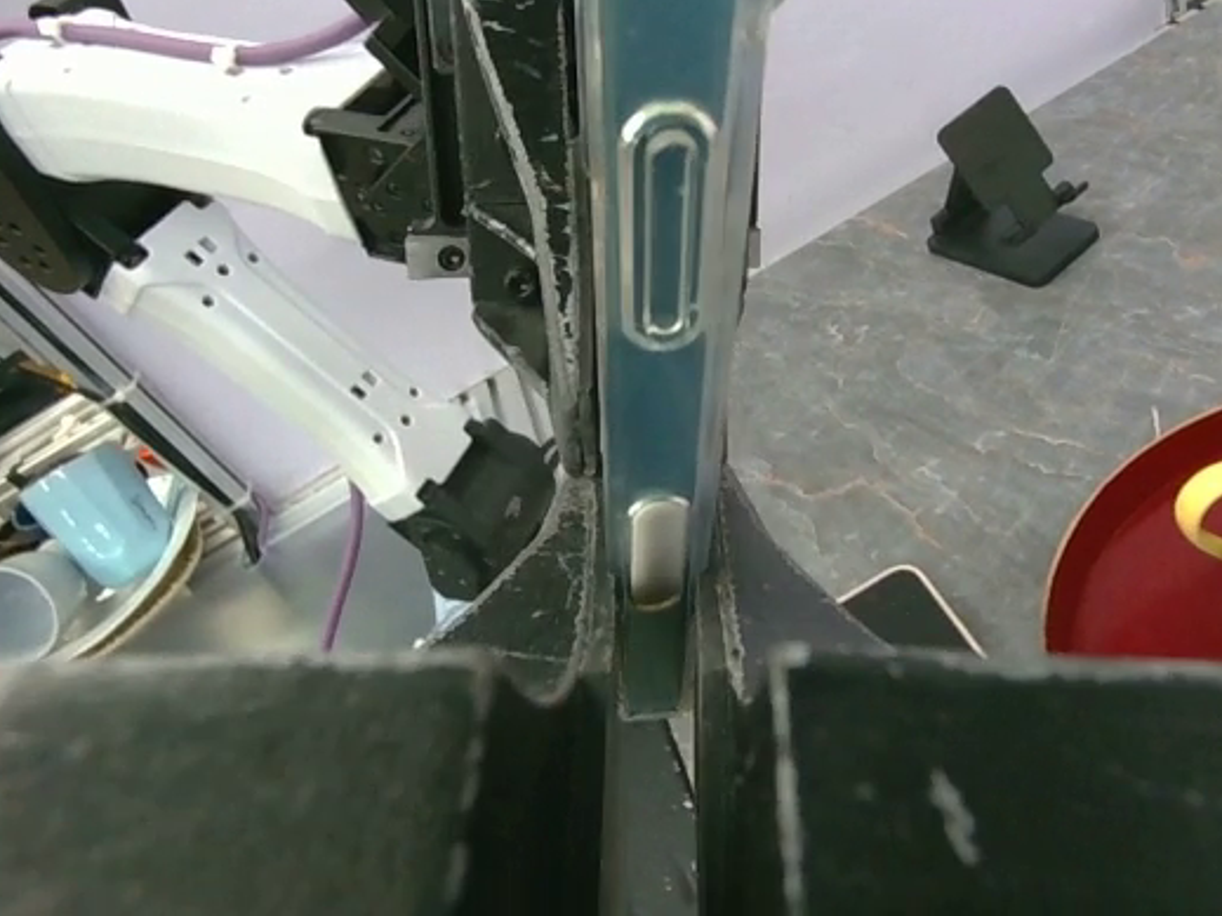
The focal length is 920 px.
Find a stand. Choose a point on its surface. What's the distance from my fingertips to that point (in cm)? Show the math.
Where the fingertips would meet: pixel (664, 482), depth ≈ 14.9 cm
Stand: pixel (1001, 227), depth ≈ 69.0 cm
Forward = object depth - fingertip depth = 69.0 - 14.9 = 54.1 cm
Right of the fingertips ≈ 24.6 cm
Down from the fingertips ≈ -11.5 cm
Distance = √(forward² + right² + down²) = √(54.1² + 24.6² + (-11.5)²) = 60.5 cm
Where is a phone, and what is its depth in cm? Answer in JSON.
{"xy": [898, 603], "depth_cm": 49.7}
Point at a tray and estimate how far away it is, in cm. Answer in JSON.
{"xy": [1133, 592], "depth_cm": 45.2}
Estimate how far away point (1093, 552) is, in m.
0.469
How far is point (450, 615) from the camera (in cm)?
65.2
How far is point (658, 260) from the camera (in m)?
0.076
